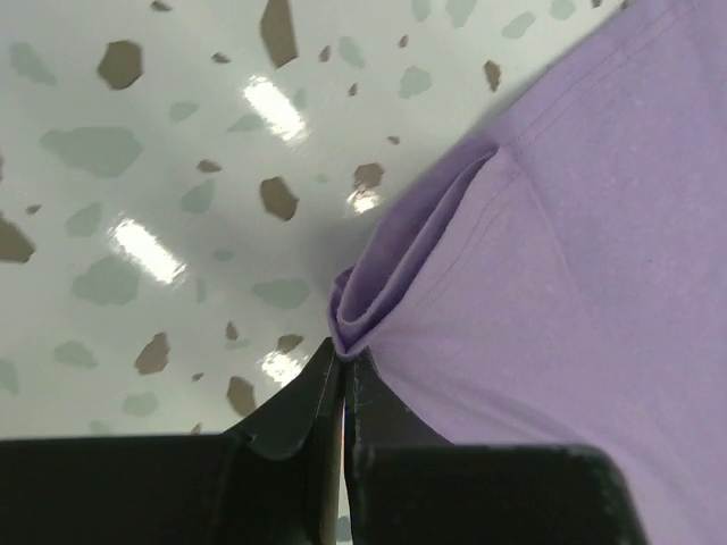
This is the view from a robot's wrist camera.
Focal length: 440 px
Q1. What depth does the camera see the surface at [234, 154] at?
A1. 18.0 cm

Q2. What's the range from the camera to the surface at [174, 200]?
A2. 17.9 cm

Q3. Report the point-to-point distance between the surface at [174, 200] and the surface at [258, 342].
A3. 7.0 cm

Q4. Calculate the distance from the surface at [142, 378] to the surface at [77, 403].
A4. 2.9 cm

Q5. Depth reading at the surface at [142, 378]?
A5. 19.2 cm

